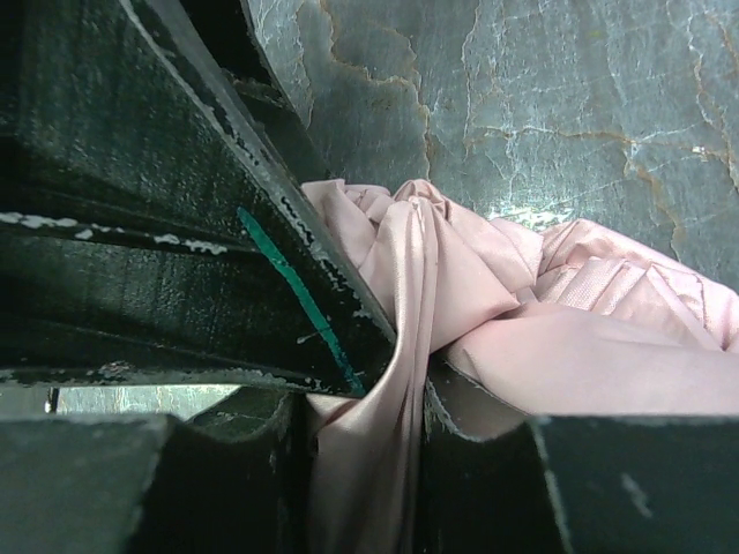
### Which is nearer in depth, pixel <460, 394> or pixel <35, 376>?
pixel <35, 376>

### what depth is pixel <475, 222> at
11.2 centimetres

### Does the gap between the lens and pixel <348, 104> exceed 40 centimetres?
no

### Along the viewing direction, how far away is pixel <268, 37>?
18.6 centimetres

### What is the distance between the camera and pixel <151, 283>?
6.8 centimetres

### distance pixel <151, 283> and pixel <35, 376>
2.2 centimetres

